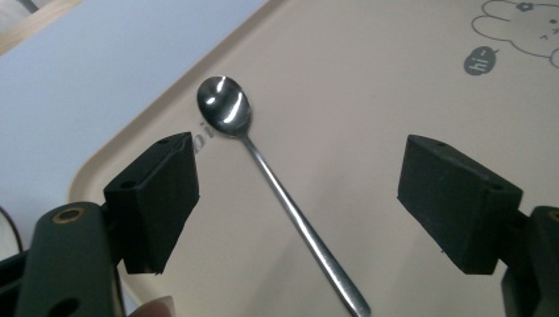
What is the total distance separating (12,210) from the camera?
0.683 ft

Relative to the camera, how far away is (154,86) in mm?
252

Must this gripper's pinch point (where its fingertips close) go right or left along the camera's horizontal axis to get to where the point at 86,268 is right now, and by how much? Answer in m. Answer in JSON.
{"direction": "left", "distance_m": 0.041}

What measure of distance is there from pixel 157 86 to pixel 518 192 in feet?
0.844

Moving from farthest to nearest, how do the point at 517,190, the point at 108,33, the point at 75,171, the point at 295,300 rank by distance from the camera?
the point at 108,33 > the point at 75,171 > the point at 295,300 > the point at 517,190

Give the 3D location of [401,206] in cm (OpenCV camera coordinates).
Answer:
(7.1, 2.8, 16.6)

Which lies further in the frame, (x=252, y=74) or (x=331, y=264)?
(x=252, y=74)

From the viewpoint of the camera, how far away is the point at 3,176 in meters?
0.227

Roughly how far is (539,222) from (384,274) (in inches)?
3.84

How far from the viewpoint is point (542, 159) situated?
16.8 centimetres

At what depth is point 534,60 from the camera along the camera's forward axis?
0.203 meters

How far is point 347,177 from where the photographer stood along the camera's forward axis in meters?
0.180

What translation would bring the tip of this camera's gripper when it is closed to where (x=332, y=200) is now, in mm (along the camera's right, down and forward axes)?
(28, 30, 66)

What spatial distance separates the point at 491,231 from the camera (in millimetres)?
73

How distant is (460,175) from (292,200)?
110mm

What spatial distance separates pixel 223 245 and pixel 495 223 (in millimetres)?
137

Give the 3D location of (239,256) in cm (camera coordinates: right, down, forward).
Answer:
(-2.3, 5.7, 16.6)

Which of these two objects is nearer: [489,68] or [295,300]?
[295,300]

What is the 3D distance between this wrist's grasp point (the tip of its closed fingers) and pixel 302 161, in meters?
0.083

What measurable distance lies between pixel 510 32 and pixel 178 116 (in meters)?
0.266

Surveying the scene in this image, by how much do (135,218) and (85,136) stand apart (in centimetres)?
21.0

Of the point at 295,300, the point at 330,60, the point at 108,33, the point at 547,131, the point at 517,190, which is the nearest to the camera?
the point at 517,190

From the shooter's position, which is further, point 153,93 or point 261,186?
point 153,93

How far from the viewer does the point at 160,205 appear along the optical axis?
3.08 inches

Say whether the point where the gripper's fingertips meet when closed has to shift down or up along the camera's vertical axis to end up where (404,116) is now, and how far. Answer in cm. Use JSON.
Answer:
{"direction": "up", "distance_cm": 2.4}

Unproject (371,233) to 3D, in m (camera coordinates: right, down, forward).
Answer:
(0.052, 0.042, 0.161)

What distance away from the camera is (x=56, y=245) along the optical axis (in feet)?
0.191
